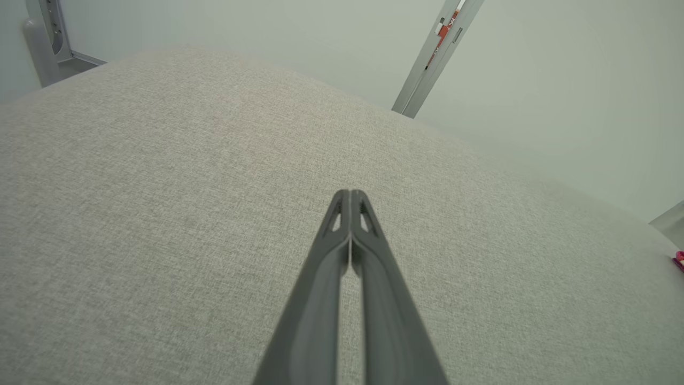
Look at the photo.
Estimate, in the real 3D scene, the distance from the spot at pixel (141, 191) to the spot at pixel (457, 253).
Roughly 254 millimeters

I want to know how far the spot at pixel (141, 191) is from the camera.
Roughly 176 millimeters

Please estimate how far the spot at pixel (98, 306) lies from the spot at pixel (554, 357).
Roughly 306 millimeters

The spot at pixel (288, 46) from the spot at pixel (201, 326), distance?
Roughly 708 millimeters

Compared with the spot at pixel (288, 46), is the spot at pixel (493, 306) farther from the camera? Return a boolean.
False

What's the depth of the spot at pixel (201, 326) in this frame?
Roughly 137 millimeters

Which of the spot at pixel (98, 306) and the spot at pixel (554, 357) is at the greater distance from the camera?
The spot at pixel (554, 357)

